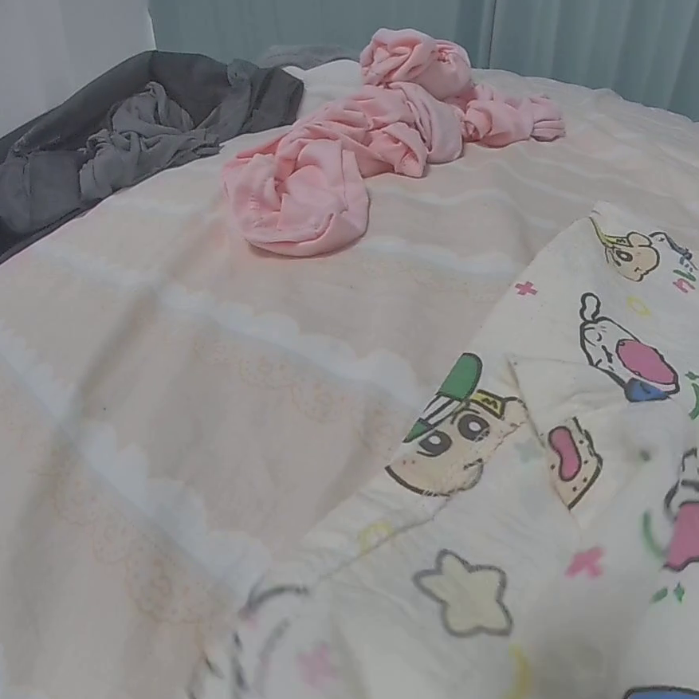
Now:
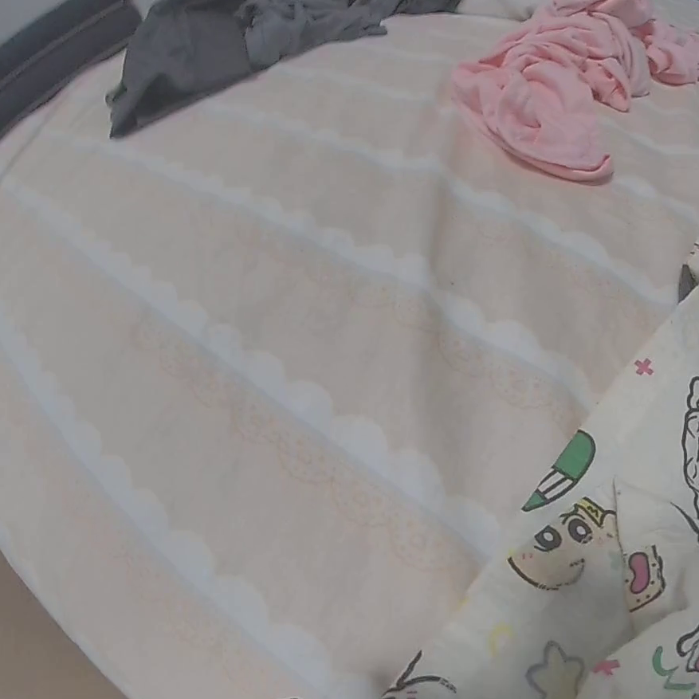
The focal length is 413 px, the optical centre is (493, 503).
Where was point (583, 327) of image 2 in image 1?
[223, 434]
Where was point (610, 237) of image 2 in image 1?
[315, 308]
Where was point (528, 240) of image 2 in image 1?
[208, 336]
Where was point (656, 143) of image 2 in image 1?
[439, 196]
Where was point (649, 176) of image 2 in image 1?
[408, 230]
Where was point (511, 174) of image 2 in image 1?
[237, 266]
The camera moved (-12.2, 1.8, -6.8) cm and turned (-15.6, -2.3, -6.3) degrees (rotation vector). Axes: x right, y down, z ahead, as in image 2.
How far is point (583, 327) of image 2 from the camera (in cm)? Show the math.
Match in image 1: (223, 434)
Lens distortion: too large to triangulate
Depth ≈ 18.1 cm
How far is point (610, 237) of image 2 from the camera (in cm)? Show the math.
Match in image 1: (315, 308)
Lens distortion: too large to triangulate
Depth ≈ 19.9 cm
